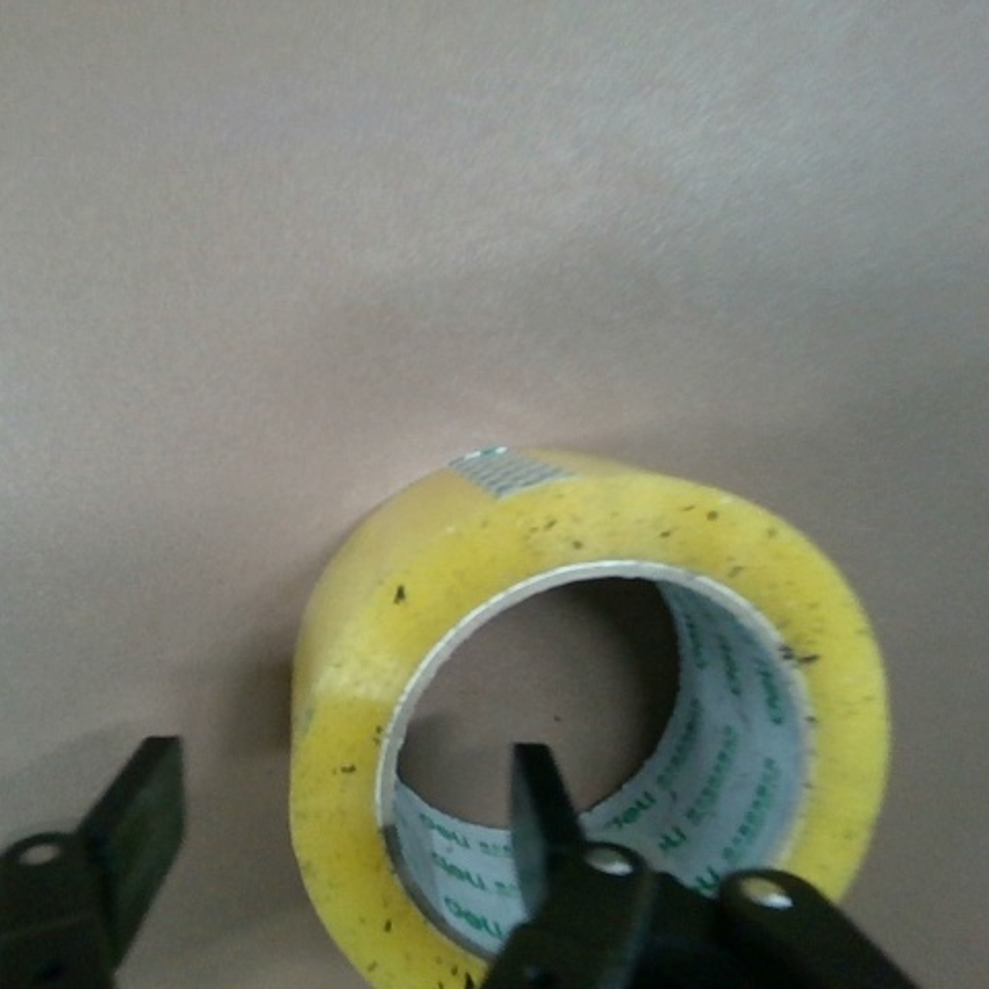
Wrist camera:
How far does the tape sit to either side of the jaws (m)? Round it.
0.08 metres to the right or so.
